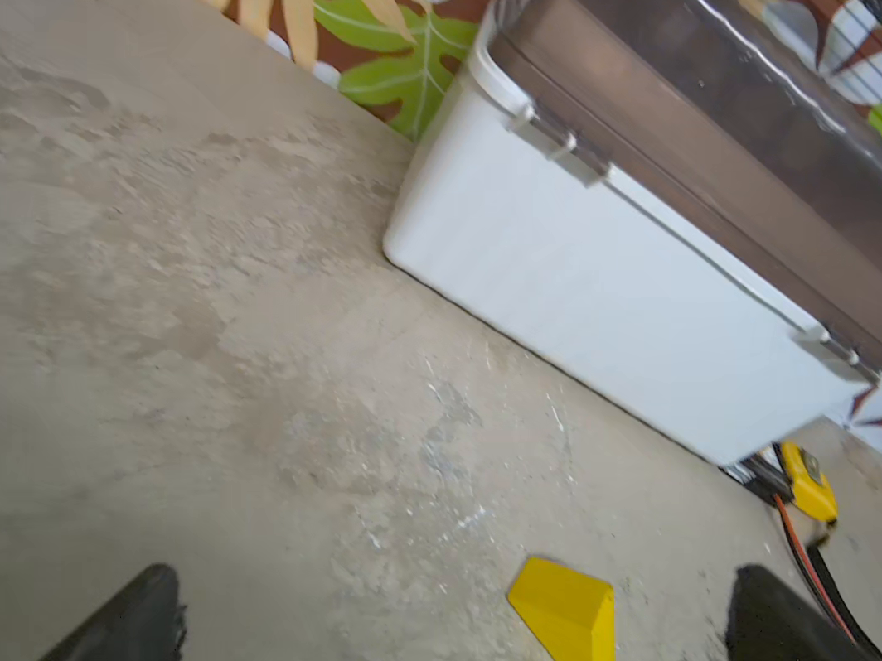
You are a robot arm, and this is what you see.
1. Approach-axis distance from fingertips to the yellow block at pixel 560,598, please. In cm, please. No need to be exact. Number only.
10
2. The yellow block at pixel 560,598 — left of the gripper or not? (Y/N)
N.
